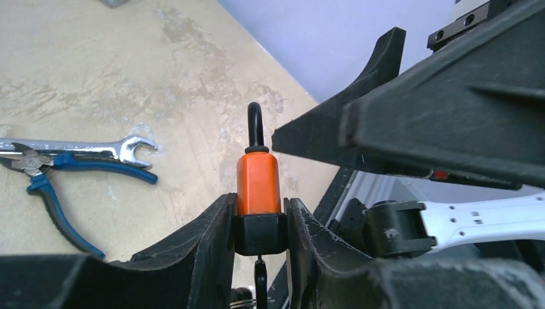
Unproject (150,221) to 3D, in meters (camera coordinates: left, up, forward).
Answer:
(0.156, -0.080, 0.340)

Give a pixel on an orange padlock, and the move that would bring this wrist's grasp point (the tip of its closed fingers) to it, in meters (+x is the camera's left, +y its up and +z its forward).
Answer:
(259, 183), offset (-0.001, 0.013, -0.034)

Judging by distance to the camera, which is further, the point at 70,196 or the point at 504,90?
the point at 70,196

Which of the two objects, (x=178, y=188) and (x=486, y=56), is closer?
(x=486, y=56)

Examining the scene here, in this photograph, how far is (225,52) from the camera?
1.797 ft

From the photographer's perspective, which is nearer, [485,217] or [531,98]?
[531,98]

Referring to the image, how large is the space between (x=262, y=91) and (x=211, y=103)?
0.407ft

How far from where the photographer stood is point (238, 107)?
49.9 cm

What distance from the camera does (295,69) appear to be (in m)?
0.665

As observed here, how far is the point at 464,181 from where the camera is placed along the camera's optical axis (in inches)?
5.59

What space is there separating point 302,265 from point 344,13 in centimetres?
60.3

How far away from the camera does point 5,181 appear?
11.21 inches

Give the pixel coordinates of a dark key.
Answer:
[260,283]

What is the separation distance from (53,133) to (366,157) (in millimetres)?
360

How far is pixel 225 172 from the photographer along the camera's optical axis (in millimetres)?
428

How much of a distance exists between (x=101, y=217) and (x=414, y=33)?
57.3 centimetres

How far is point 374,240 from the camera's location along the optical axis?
0.374m

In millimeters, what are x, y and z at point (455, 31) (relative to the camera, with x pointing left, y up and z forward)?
(-102, 71, 156)

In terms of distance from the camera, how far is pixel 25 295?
3.1 centimetres

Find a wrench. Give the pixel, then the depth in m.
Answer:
(77, 147), 0.327 m
